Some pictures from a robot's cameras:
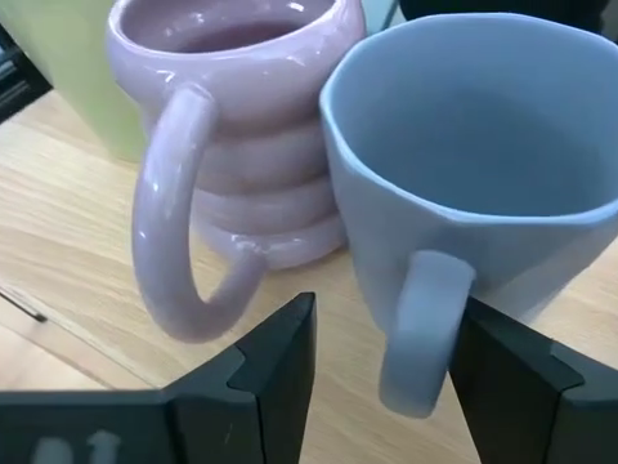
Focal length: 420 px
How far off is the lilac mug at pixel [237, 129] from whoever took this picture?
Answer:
13.0 centimeters
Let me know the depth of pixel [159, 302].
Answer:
11.3 centimeters
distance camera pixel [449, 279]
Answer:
8.6 centimeters
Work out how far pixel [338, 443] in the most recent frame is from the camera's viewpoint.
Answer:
14.5 centimeters
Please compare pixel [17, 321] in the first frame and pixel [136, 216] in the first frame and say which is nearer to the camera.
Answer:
Pixel [136, 216] in the first frame
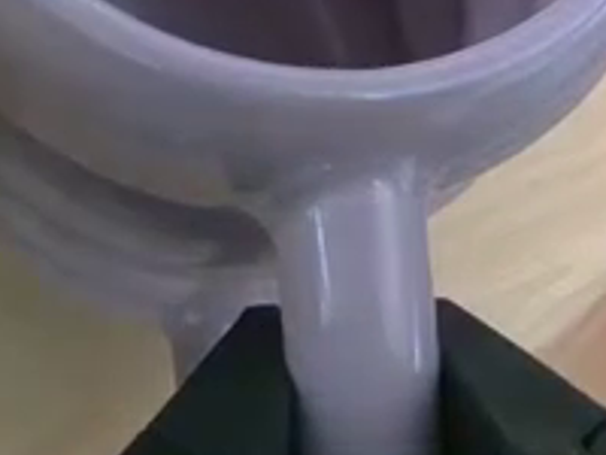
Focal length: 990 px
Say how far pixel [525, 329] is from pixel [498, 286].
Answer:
1.1 centimeters
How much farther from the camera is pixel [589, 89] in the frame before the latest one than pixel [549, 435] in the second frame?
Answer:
3.6 centimeters
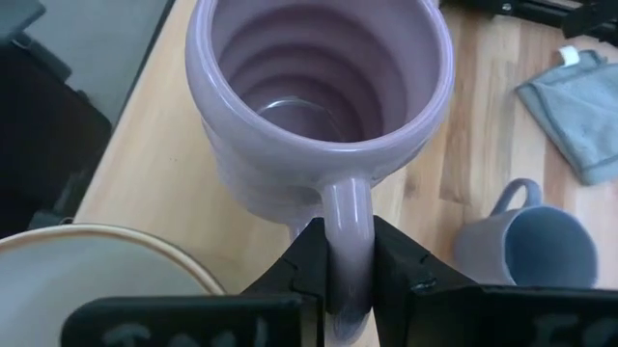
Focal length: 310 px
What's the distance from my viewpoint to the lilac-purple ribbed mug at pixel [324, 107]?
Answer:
17.7 centimeters
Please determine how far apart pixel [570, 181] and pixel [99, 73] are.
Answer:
135.3 centimeters
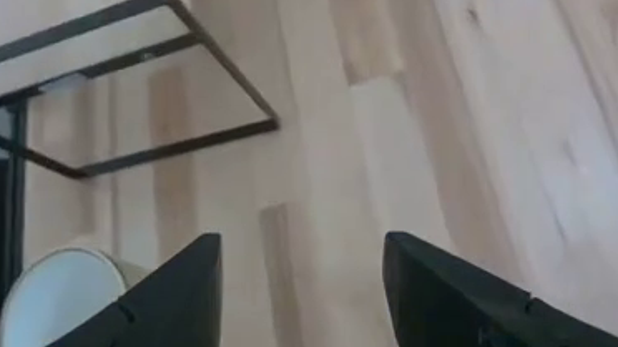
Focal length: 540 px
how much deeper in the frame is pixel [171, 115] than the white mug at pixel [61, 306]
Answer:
13.4 centimeters
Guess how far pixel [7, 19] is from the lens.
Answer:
34.7 centimeters
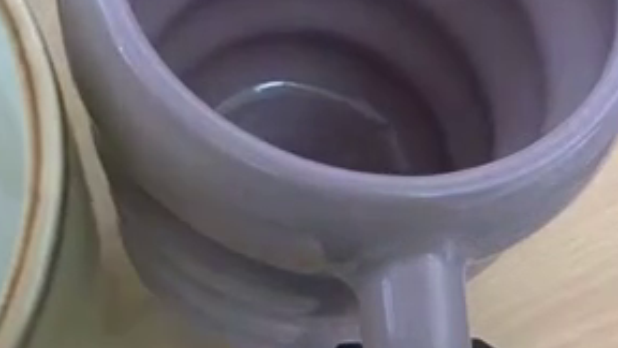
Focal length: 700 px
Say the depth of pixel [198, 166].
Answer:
8.5 centimeters
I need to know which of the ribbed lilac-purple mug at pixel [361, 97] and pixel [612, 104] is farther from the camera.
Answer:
The ribbed lilac-purple mug at pixel [361, 97]
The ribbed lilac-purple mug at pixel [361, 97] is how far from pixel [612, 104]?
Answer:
8.5 centimeters
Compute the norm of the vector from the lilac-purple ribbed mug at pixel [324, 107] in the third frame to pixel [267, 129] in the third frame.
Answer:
9.9 centimeters
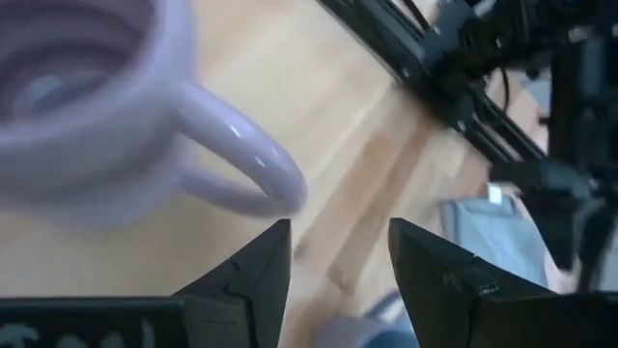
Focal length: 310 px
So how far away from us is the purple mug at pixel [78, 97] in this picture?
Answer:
16.0 centimeters
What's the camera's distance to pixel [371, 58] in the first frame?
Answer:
12.0 centimeters
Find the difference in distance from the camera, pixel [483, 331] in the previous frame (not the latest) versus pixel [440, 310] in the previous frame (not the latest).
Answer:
11.5 centimeters
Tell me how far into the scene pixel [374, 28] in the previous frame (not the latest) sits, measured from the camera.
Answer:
16.1 centimeters
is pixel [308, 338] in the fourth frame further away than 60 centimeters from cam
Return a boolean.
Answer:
False
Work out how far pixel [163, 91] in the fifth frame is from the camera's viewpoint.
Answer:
8.4 centimeters
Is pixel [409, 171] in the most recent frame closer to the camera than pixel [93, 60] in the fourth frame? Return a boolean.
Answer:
False
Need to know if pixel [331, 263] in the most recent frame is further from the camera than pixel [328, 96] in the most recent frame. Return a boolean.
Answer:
True
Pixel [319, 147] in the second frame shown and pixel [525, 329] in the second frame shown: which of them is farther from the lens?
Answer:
Pixel [525, 329] in the second frame shown
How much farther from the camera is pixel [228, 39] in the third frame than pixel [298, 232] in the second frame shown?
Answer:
3.2 centimeters
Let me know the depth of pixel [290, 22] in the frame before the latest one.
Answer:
16.3 centimeters
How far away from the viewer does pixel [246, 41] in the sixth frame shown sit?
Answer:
20.7 centimeters
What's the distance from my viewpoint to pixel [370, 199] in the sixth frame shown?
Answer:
38.4 centimeters
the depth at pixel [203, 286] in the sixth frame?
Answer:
6.1 centimeters
